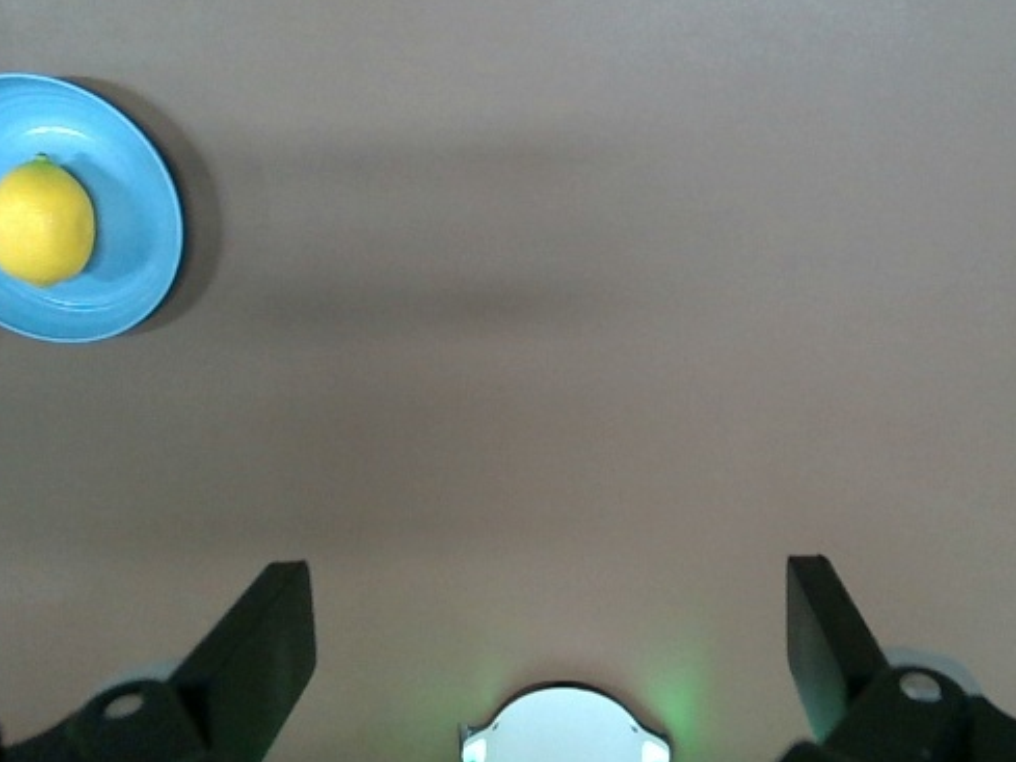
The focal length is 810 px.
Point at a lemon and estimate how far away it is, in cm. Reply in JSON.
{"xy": [40, 225], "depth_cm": 54.2}
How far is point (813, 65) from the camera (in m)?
0.56
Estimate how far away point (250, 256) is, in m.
0.61
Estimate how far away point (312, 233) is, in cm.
60.3
